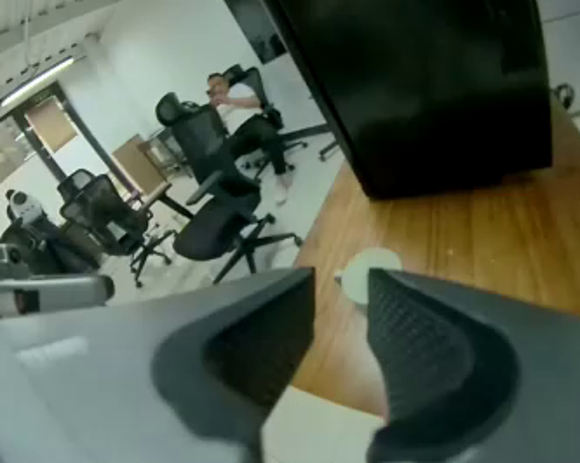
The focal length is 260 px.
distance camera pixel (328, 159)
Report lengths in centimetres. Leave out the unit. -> 223.7
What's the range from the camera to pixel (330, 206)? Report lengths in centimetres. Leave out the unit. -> 63.6
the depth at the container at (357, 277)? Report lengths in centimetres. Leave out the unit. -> 35.3
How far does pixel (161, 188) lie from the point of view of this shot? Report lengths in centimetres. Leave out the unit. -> 163.6
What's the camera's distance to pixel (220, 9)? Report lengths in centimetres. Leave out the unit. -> 192.2
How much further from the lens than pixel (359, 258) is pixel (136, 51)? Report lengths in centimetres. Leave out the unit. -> 261.2
